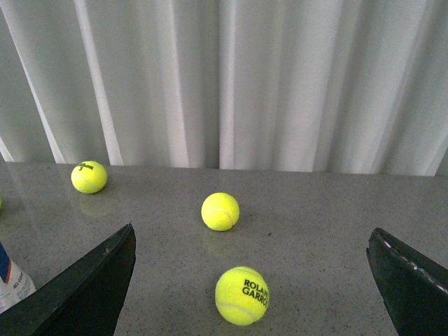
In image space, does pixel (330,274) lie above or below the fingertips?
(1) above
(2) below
(2) below

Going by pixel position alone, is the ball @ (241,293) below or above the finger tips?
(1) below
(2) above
(1) below

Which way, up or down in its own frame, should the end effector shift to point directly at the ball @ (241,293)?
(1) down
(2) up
(1) down

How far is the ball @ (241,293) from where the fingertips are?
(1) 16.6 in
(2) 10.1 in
(2) 10.1 in

